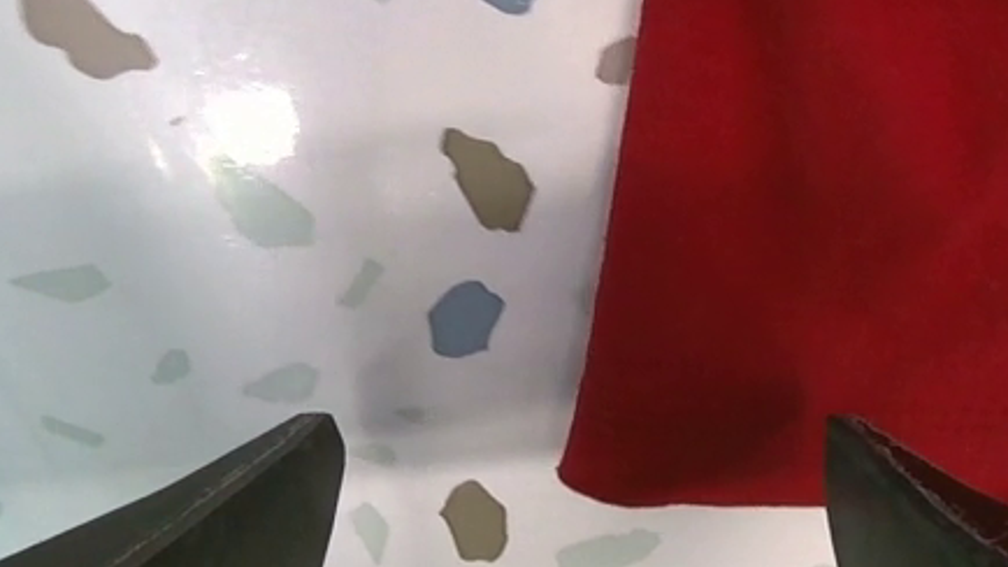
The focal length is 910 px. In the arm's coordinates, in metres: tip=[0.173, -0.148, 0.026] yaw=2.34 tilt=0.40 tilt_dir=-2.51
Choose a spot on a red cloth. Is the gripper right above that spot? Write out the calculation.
Red cloth: at (988, 163)
Going straight down, the gripper lands at: (576, 382)
Error right in the image ≈ 0.068 m
Error up in the image ≈ 0.040 m
Image right, in the arm's axes = (cos(yaw), sin(yaw)) = (cos(2.34), sin(2.34)) = (-0.696, 0.718)
Image up, in the arm's axes = (-sin(yaw), cos(yaw)) = (-0.718, -0.696)
Move = error right · image right + error up · image up = 0.068 · (-0.696, 0.718) + 0.040 · (-0.718, -0.696) = (-0.076, 0.021) m
Target = tip + move = (0.173, -0.148) + (-0.076, 0.021) = (0.097, -0.127) m
Distance to move = √((-0.076)² + 0.021²) = 0.079 m
Lined up (within 0.02 m)? 0.079 ≥ 0.02, so no
